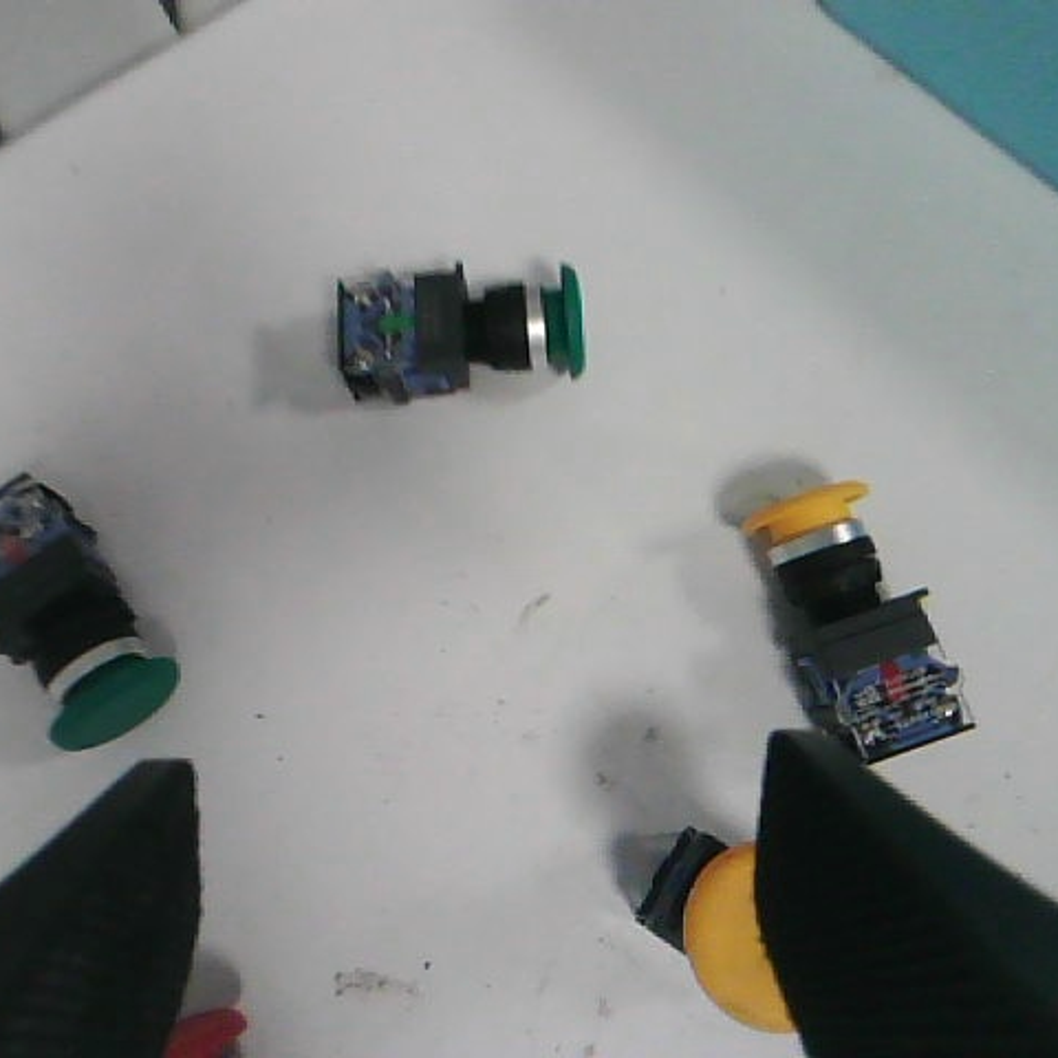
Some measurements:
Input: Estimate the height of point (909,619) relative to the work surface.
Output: around 3.1 centimeters
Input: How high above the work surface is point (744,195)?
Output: around 0.0 centimeters
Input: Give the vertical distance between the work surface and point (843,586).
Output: around 2.8 centimeters
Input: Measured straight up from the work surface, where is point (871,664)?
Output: around 3.1 centimeters
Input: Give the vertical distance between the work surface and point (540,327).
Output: around 3.1 centimeters
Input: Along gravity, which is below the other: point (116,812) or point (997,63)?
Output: point (997,63)
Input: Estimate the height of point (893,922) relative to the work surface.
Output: around 24.8 centimeters
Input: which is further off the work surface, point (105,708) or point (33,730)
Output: point (105,708)
